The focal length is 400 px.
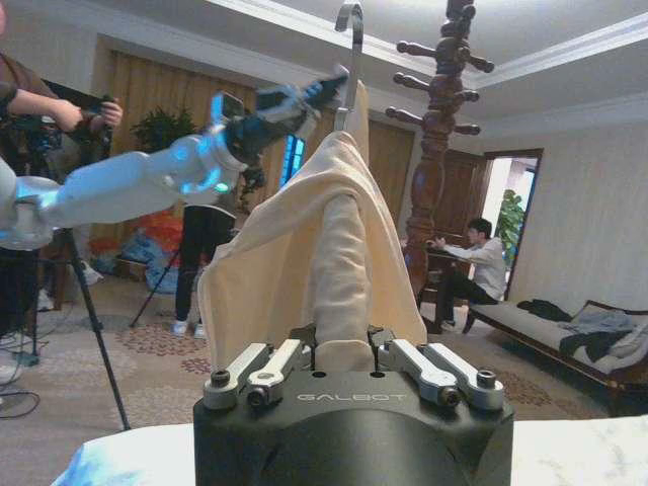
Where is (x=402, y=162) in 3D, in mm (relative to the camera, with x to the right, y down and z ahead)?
(1193, -1177, 5666)

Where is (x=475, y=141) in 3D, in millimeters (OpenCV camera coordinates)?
(2047, -1357, 5169)

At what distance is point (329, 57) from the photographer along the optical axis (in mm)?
3931

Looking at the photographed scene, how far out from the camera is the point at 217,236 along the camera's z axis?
2.818m

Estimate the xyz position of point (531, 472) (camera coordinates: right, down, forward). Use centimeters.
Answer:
(44.2, 47.4, 81.6)

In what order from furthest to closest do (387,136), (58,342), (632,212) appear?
(387,136) → (632,212) → (58,342)

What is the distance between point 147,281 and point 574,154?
4.438 metres

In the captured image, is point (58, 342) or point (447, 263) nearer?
point (58, 342)

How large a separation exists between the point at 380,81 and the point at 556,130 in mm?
1981

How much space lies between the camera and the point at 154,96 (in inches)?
178.63

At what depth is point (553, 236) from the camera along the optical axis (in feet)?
13.514

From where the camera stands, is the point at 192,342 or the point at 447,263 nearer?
the point at 192,342

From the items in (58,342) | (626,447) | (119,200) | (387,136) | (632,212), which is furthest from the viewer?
(387,136)

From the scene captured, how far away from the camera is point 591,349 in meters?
2.849

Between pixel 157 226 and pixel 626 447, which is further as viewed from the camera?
pixel 157 226

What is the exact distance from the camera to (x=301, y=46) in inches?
148.58

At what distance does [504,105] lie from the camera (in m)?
4.406

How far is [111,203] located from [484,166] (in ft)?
17.563

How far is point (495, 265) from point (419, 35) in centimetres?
223.0

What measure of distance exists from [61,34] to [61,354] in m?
3.205

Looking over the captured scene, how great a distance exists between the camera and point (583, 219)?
383.4cm

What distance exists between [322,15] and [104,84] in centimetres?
253.3

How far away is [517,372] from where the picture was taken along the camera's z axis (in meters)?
3.242
